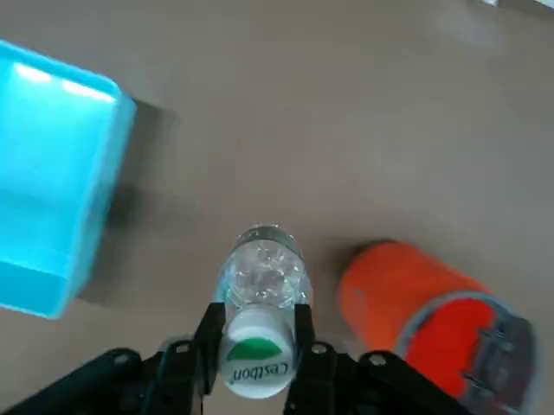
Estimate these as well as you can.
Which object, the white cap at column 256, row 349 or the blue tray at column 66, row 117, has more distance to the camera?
Probably the blue tray.
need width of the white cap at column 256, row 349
2.8 cm or so.
